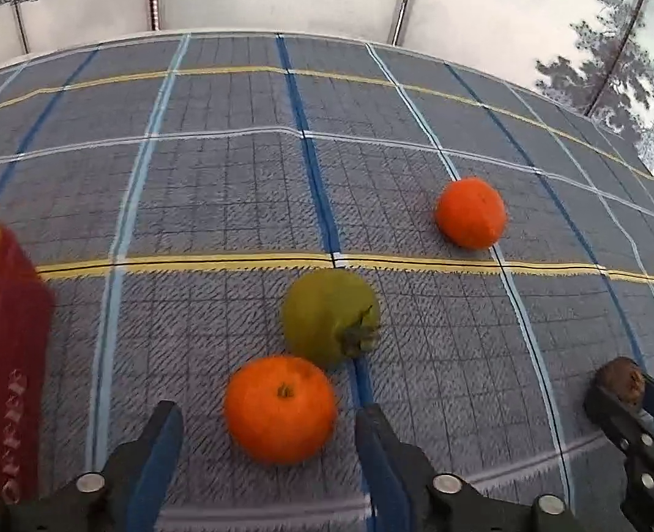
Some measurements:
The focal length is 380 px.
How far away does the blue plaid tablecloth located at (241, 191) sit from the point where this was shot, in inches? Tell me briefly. 7.8 inches, roughly.
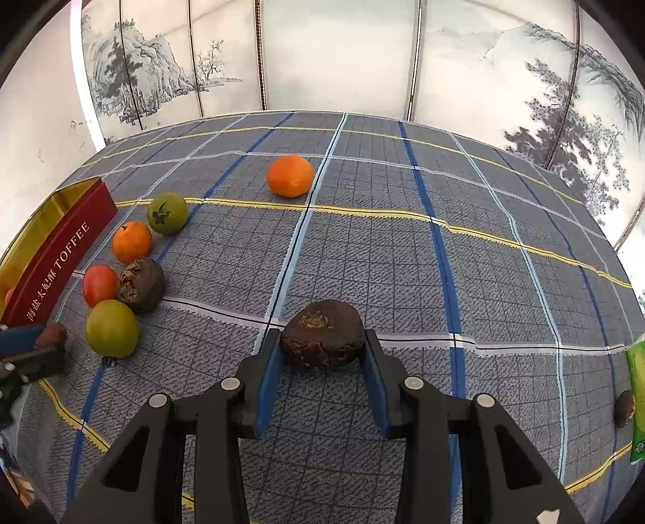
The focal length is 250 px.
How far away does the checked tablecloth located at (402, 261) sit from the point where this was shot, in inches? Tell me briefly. 6.4 inches, roughly.
